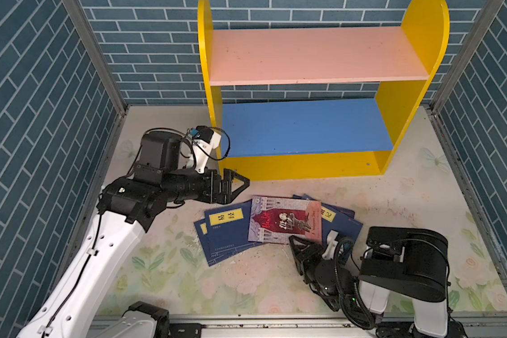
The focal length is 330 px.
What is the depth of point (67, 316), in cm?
40.0
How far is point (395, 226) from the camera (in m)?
0.96
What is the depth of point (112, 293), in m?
0.83
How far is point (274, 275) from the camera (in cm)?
85.1
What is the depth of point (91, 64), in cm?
109.9
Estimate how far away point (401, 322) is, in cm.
77.1
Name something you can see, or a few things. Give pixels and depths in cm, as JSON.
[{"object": "navy book", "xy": [200, 226], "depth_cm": 92.7}]
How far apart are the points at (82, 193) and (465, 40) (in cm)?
131.6
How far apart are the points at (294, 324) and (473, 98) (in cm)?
87.4
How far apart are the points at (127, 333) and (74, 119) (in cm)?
66.7
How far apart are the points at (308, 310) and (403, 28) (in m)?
0.75
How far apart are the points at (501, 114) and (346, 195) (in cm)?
49.4
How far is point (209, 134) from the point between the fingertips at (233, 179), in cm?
12.4
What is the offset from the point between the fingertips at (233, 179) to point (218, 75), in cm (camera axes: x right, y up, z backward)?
-3.5, 23.1, -0.6
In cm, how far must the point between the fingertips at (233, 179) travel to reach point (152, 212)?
24.1
